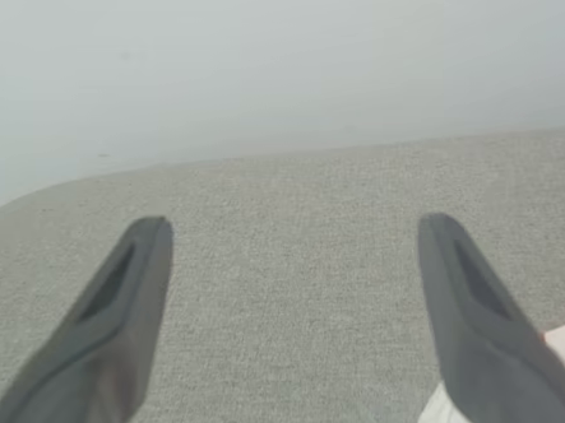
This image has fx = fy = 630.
The spot at pixel 329,255 — depth?
(A) 14 inches
(B) 7 inches
A
The spot at pixel 194,134 — depth?
(A) 8 inches
(B) 14 inches
(C) 27 inches
C
The spot at pixel 32,37 — depth?
(A) 25 inches
(B) 15 inches
A
The spot at pixel 355,194 — depth?
(A) 11 inches
(B) 16 inches
B
The spot at pixel 254,13 — depth?
(A) 40 inches
(B) 13 inches
(C) 8 inches
(D) 23 inches
D
The spot at pixel 514,122 — depth?
(A) 15 inches
(B) 24 inches
B
Tell me how far into the scene the spot at pixel 381,83 sits, measured from the camera.
(A) 4 inches
(B) 24 inches
(C) 7 inches
(D) 13 inches
B
Any idea how far the spot at pixel 254,13 is from the spot at pixel 194,134?
(A) 13 inches
(B) 28 inches
(C) 60 inches
(D) 6 inches
D
